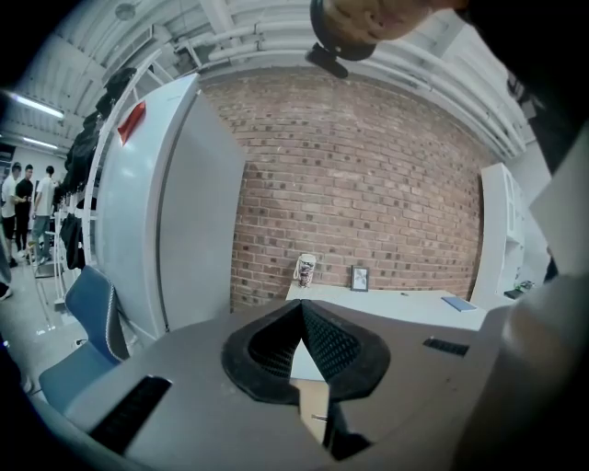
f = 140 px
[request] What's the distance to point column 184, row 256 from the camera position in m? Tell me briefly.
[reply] Roughly 0.393 meters from the viewpoint.
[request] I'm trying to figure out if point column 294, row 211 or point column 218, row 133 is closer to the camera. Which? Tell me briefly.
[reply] Should be point column 218, row 133.
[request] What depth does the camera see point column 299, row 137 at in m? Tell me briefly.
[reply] 0.784 meters.
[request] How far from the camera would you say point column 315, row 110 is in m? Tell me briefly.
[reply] About 0.771 meters.
